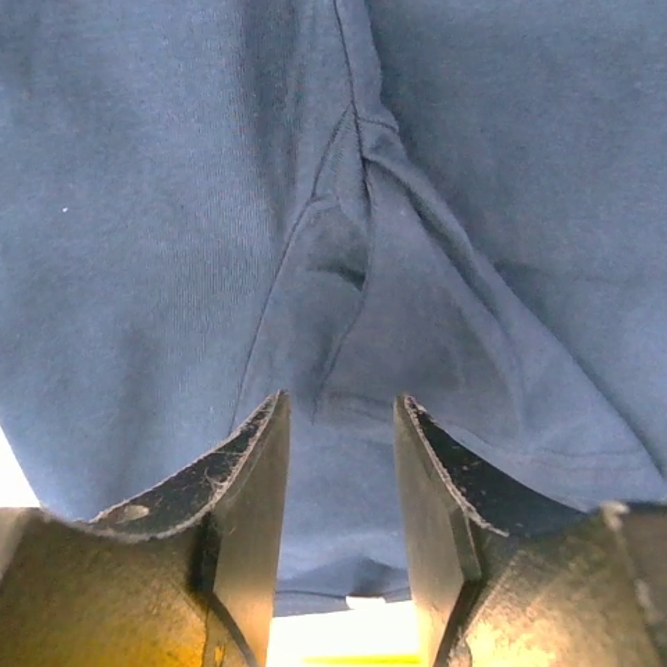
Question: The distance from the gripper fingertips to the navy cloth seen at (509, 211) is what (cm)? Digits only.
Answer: 6.9

